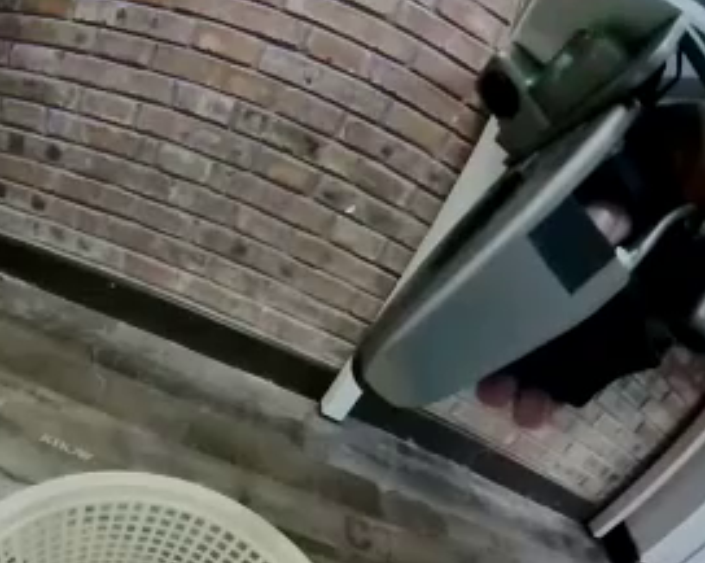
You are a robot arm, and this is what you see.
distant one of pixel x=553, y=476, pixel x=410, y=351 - Pixel x=553, y=476
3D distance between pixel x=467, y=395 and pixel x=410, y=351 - 95 centimetres
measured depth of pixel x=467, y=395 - 98 centimetres
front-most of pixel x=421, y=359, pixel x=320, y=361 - Pixel x=421, y=359
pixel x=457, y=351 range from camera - 11 centimetres
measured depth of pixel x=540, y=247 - 10 centimetres
